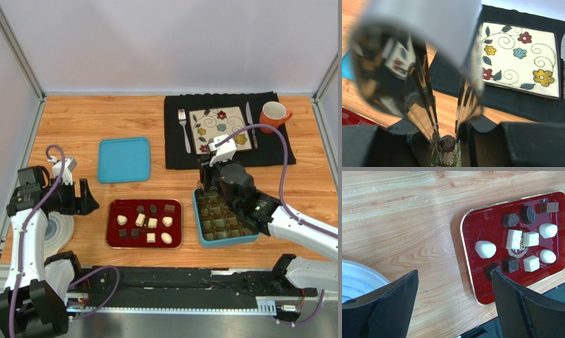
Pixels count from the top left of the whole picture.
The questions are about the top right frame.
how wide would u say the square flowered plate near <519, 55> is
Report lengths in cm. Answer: 19.8 centimetres
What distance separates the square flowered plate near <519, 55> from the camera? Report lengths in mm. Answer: 399 millimetres
